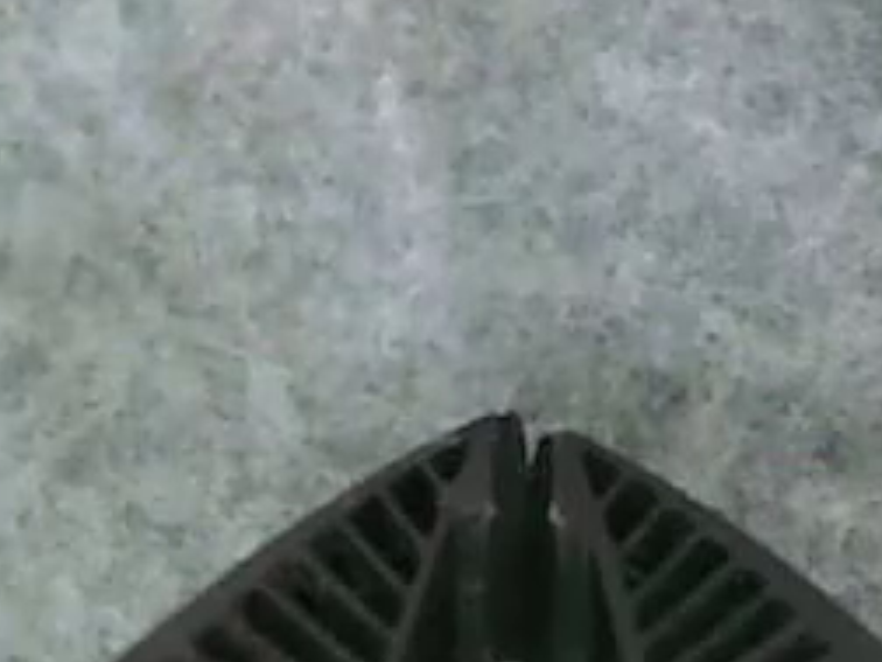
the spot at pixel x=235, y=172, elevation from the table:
0.000 meters
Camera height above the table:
0.133 meters
